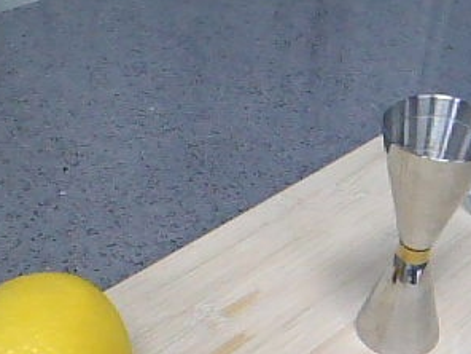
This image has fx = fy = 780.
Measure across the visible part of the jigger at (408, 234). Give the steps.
Real span ≈ 12.3 cm
Edge pixels: (373, 350), (450, 97)
Span in the image = sqrt((450 - 373)^2 + (350 - 97)^2) = 264 px
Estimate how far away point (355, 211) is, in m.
0.452
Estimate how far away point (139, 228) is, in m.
0.455
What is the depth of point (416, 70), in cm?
61.4
